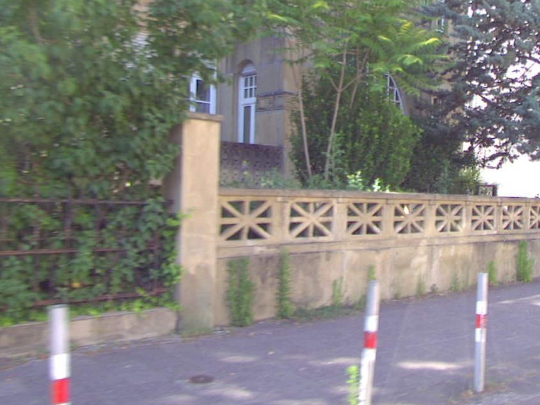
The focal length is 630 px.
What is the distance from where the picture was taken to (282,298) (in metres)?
6.94

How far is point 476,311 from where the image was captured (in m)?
7.48

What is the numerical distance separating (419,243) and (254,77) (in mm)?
6168

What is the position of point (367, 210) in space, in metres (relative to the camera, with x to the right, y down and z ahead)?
(1.23, 0.10, 7.86)

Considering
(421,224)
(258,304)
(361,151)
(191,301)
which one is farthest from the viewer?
(361,151)

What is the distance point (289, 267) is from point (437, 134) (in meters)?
7.08

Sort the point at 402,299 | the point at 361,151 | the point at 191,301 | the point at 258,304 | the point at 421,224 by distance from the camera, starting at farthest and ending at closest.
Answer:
1. the point at 361,151
2. the point at 421,224
3. the point at 402,299
4. the point at 258,304
5. the point at 191,301

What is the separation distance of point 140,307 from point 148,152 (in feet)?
4.49

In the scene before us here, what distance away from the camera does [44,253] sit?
5.56 meters

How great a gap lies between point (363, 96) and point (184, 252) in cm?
523

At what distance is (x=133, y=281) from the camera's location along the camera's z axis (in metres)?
6.10

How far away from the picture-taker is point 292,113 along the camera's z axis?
10.4 m

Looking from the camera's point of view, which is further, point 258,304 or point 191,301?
point 258,304

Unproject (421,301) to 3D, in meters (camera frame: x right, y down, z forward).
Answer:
(1.98, 1.24, 8.05)

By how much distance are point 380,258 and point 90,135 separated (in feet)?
13.0

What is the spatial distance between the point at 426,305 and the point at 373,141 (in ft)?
9.48

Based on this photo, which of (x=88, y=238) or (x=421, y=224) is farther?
(x=421, y=224)

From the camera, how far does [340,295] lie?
24.7 ft

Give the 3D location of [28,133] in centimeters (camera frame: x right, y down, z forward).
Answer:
(-196, -54, 544)

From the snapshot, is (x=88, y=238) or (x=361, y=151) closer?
(x=88, y=238)

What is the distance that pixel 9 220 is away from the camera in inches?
211

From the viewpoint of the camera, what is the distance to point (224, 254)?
21.3ft

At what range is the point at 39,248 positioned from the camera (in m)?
5.73
